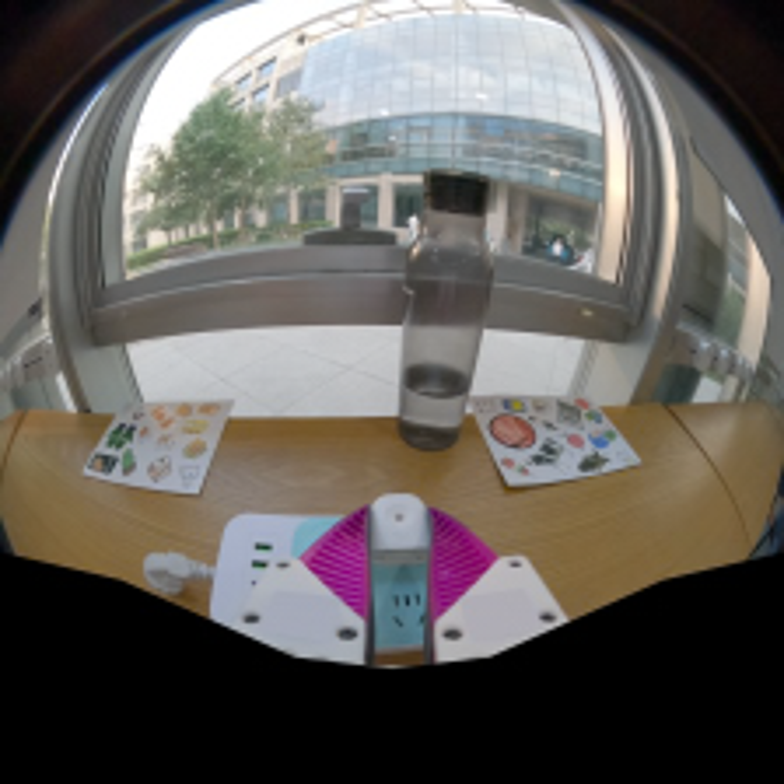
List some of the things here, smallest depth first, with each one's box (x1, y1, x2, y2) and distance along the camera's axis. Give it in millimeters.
- white power plug: [371, 494, 430, 564], 136 mm
- white power strip: [210, 514, 343, 626], 169 mm
- clear water bottle: [399, 172, 494, 452], 210 mm
- sticker sheet: [84, 399, 234, 494], 265 mm
- sticker sheet: [469, 396, 640, 486], 315 mm

